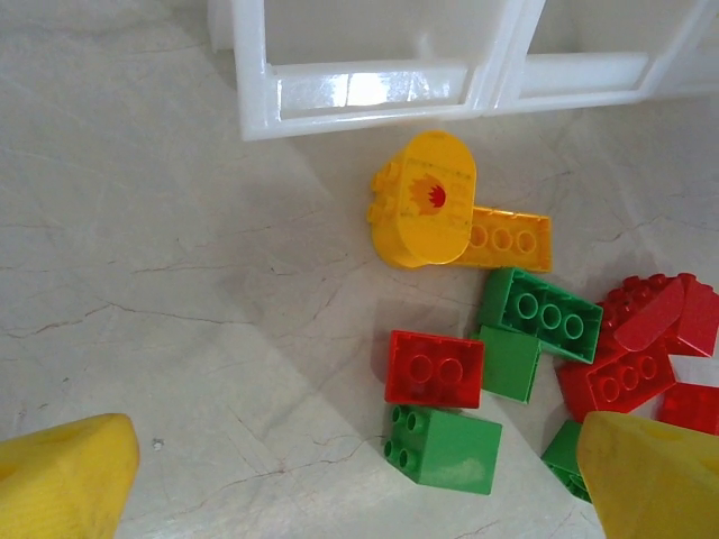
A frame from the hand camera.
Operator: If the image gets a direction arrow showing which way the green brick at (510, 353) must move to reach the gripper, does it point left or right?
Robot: Left.
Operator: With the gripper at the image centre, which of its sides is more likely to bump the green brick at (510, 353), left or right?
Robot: Right.
